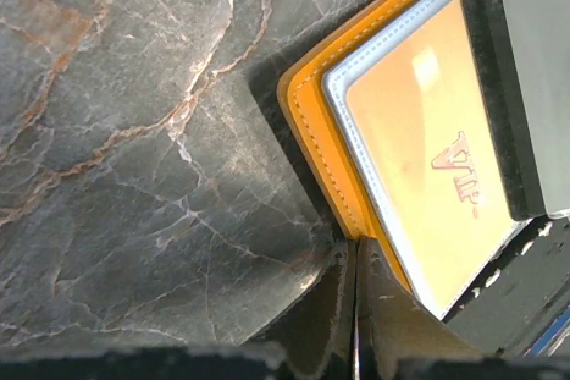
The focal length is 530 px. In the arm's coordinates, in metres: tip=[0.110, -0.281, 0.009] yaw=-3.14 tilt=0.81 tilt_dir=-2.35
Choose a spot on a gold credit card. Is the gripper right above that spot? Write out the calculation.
Gold credit card: pixel (414, 98)
Going straight down, the gripper lands at: (348, 245)
Gap right in the image: about 0.014 m
Gap up in the image: about 0.043 m
Image right, in the arm's axes = (cos(yaw), sin(yaw)) = (cos(-3.14), sin(-3.14)) = (-1.000, -0.002)
Image up, in the arm's axes = (-sin(yaw), cos(yaw)) = (0.002, -1.000)
Move = gap right * image right + gap up * image up = 0.014 * (-1.000, -0.002) + 0.043 * (0.002, -1.000) = (-0.014, -0.043) m
New position = tip + move = (0.110, -0.281) + (-0.014, -0.043) = (0.096, -0.324) m
Distance to move = sqrt((-0.014)^2 + (-0.043)^2) = 0.045 m
Lined up (within 0.02 m)? 0.045 >= 0.02, so no
